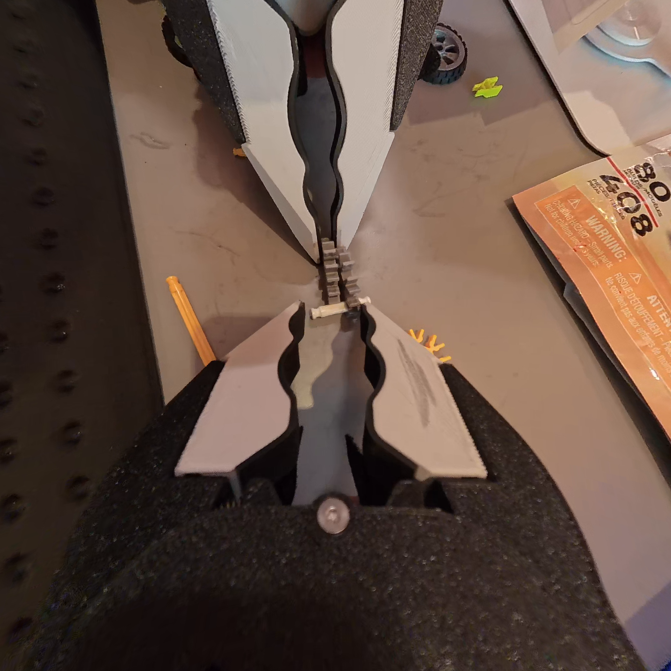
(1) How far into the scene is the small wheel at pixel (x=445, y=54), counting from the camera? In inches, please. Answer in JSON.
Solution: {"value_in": 7.7}
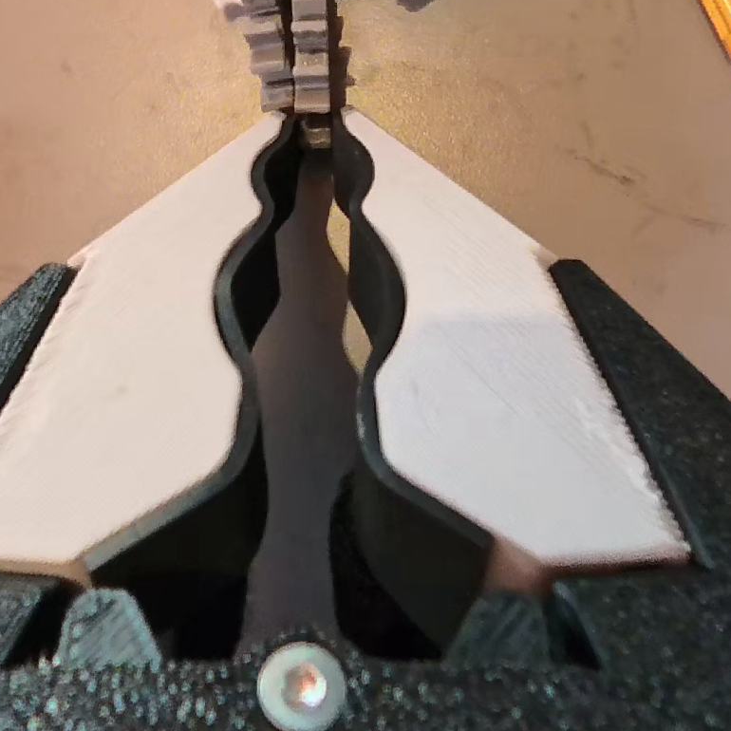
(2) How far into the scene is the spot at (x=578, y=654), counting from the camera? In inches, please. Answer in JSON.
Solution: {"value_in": 2.6}
